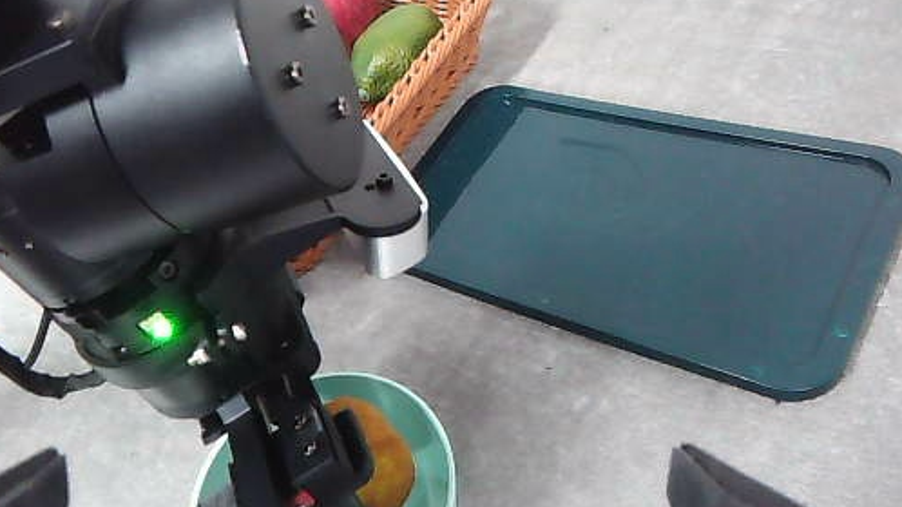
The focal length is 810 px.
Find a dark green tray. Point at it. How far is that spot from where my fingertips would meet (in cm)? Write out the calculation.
Where the fingertips would meet: pixel (374, 472), depth ~ 12.3 cm
Dark green tray: pixel (660, 236), depth ~ 44.2 cm
Ahead = object depth - fingertip depth = 44.2 - 12.3 = 31.9 cm
Right of the fingertips ~ 15.7 cm
Down from the fingertips ~ -5.1 cm
Straight-line distance = sqrt(ahead**2 + right**2 + down**2) = sqrt(31.9**2 + 15.7**2 + (-5.1)**2) = 35.9 cm
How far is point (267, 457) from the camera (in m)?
0.282
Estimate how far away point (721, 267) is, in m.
0.419
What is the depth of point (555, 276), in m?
0.446
